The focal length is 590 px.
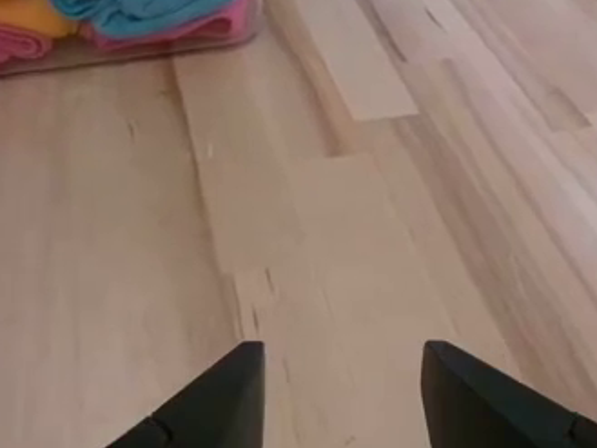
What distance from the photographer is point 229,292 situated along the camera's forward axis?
260 mm

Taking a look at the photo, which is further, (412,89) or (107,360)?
(412,89)

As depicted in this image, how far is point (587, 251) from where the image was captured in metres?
0.284

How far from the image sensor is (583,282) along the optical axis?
0.888ft

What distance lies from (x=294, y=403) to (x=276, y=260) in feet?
0.235

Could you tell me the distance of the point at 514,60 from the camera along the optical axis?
0.392 metres

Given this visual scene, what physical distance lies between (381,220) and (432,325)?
0.062 meters

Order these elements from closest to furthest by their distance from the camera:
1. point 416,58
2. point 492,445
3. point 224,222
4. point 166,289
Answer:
point 492,445 → point 166,289 → point 224,222 → point 416,58

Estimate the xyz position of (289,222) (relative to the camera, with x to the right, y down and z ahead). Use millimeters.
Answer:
(-5, -1, 290)

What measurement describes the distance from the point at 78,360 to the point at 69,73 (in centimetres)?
20.3

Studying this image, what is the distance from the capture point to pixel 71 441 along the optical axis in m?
0.212

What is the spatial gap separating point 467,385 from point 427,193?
229 millimetres

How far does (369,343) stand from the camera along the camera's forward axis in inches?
9.64

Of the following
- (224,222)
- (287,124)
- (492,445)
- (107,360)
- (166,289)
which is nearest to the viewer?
(492,445)

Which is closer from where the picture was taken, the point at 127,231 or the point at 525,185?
the point at 127,231

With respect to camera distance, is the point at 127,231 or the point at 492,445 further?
the point at 127,231

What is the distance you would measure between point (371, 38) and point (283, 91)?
83 mm

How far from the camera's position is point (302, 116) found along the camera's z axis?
1.132 feet

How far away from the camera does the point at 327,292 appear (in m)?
0.262

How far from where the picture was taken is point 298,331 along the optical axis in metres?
0.248

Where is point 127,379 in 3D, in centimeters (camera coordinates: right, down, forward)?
(-6.7, 6.2, 23.0)

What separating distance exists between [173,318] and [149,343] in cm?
1.5

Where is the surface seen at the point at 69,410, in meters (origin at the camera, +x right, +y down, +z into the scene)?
(-0.087, 0.071, 0.220)
